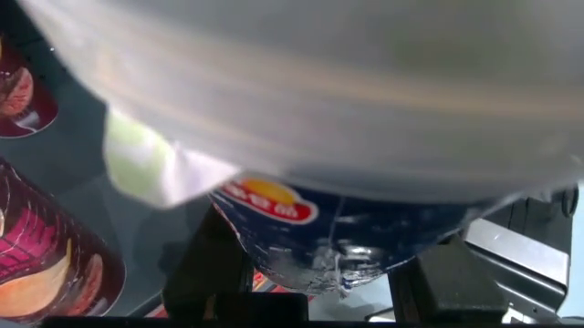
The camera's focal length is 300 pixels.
I'm checking: the surface at (x=95, y=206) further than 14 in from the camera? (yes/no) no
